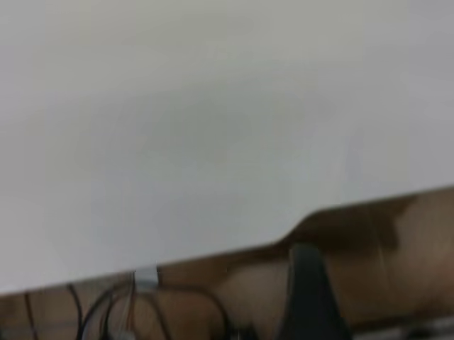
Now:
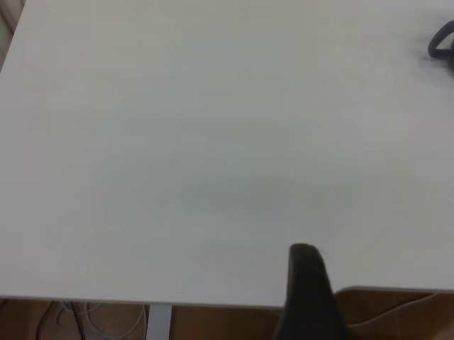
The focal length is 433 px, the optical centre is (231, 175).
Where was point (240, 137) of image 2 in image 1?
[174, 70]
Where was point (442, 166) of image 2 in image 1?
[392, 60]
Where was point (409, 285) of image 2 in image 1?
[373, 194]
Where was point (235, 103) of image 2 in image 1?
[160, 31]
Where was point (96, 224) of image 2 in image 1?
[40, 201]
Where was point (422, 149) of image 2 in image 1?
[369, 46]
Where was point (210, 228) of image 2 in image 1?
[163, 179]
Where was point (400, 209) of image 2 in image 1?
[355, 116]
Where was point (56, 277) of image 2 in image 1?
[12, 265]
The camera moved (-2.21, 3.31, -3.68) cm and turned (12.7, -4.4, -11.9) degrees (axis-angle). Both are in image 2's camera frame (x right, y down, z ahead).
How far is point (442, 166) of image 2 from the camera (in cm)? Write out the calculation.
In image 1: (392, 60)
Lens distortion: small
With the camera's turn undone = (392, 60) rotated by (-12.7, 4.4, 11.9) degrees = (437, 195)
Shift in y = 195 - 166 = 29 px
Pixels from centre = 195 - 175 = 20 px
Depth = (focal length × move down - pixels from centre × move ahead) / shift = (433 × 3.31 - 20 × (-3.68)) / 29 = (1433.23 - (-73.6)) / 29 = 1506.83 / 29 = 52.0 cm
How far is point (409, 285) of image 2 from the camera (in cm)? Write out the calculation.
In image 1: (373, 194)
Lens distortion: small
With the camera's turn undone = (373, 194) rotated by (-12.7, 4.4, 11.9) degrees = (400, 329)
Shift in y = 329 - 285 = 44 px
Pixels from centre = 329 - 175 = 154 px
Depth = (focal length × move down - pixels from centre × move ahead) / shift = (433 × 3.31 - 154 × (-3.68)) / 44 = (1433.23 - (-566.72)) / 44 = 1999.95 / 44 = 45.5 cm
